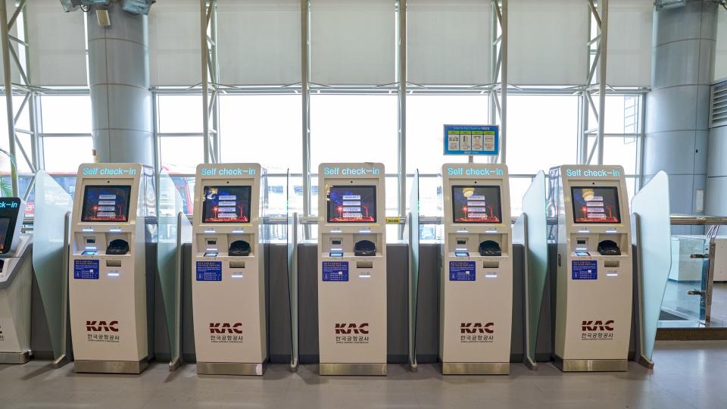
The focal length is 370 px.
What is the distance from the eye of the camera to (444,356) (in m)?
2.91

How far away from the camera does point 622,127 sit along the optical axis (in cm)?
691

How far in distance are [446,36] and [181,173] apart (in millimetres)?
5361

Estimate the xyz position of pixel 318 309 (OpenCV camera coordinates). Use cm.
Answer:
(-36, 85, 295)

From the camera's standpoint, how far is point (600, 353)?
295 centimetres

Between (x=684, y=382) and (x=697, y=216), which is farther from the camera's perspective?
(x=697, y=216)

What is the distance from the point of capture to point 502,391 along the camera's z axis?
2.66 metres

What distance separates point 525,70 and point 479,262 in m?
5.01

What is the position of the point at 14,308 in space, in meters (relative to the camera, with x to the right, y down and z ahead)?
(-2.94, 0.88, 3.08)

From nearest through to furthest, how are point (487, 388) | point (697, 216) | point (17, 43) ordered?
point (487, 388)
point (697, 216)
point (17, 43)

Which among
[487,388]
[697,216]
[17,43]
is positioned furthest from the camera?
[17,43]

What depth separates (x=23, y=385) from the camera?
2750mm

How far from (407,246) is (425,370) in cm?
102

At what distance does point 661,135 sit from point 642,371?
5.48 metres

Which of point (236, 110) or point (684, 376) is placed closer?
point (684, 376)

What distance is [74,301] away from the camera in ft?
9.41

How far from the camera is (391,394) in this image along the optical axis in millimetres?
2615

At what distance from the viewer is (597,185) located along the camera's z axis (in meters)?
3.01

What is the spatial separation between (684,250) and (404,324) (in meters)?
3.01

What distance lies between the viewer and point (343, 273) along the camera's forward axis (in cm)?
285

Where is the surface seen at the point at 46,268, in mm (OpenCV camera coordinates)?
(-2662, 538, 3074)

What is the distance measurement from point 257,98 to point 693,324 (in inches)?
267

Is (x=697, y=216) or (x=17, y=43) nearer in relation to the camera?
(x=697, y=216)
